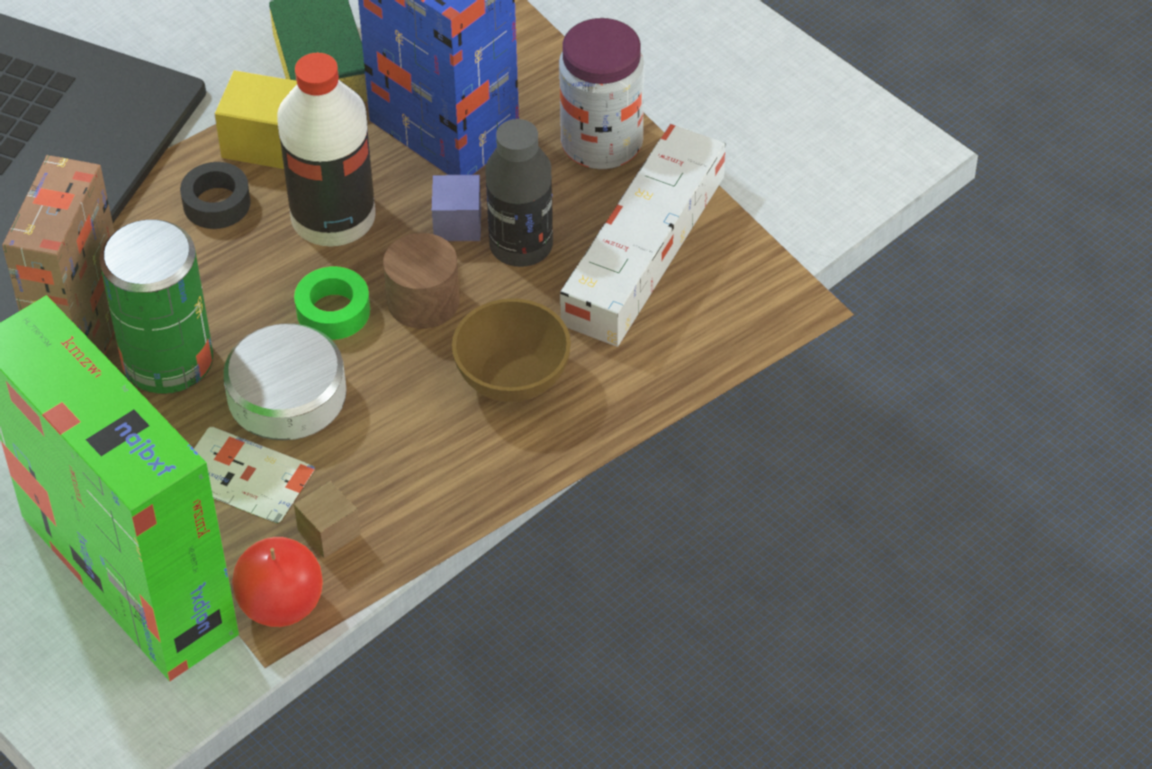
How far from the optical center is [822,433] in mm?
2918

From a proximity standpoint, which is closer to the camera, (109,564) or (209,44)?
(109,564)

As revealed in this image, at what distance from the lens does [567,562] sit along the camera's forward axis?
111.08 inches

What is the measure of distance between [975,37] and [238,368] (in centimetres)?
151.6

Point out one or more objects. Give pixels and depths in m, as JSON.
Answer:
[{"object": "can", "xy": [284, 382], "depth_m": 1.981}, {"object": "cylinder", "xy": [421, 280], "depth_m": 2.024}]

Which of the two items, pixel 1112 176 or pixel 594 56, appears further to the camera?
pixel 1112 176

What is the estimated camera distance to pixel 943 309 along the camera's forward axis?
3020 millimetres

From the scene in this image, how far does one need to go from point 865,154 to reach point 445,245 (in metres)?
0.345

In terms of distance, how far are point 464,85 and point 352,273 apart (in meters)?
0.161

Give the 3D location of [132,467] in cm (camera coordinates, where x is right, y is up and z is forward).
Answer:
(-27.3, -5.1, 173.5)

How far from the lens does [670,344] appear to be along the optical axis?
2.044m

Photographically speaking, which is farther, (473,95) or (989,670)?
(989,670)

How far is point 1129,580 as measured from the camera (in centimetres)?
280.2

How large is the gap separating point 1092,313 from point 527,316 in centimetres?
114.7

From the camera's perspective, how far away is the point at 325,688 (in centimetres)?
273.2

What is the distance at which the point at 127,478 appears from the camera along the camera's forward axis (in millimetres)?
1730

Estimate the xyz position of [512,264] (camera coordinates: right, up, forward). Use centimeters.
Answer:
(-4.7, 8.9, 209.0)

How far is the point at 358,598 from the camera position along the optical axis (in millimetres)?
1909
